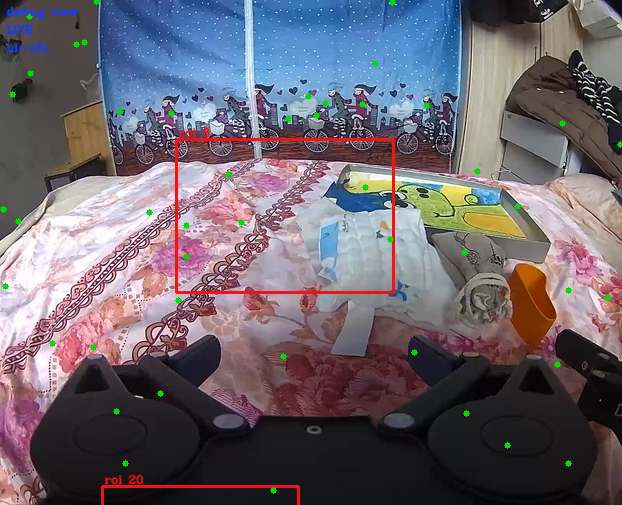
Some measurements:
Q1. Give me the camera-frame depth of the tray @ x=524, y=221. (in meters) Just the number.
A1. 0.417

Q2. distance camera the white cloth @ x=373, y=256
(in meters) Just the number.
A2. 0.282

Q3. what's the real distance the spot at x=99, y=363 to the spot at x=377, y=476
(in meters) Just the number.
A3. 0.088

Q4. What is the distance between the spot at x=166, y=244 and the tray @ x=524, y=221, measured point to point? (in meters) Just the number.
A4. 0.585

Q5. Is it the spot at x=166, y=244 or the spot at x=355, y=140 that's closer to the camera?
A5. spot at x=166, y=244

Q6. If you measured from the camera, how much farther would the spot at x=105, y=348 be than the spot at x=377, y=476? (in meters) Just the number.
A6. 0.181

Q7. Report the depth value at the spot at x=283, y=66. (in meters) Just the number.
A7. 0.844

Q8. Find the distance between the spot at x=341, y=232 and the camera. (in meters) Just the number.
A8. 0.307

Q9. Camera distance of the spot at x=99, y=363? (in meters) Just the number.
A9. 0.073

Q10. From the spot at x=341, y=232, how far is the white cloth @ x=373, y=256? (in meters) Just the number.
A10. 0.046

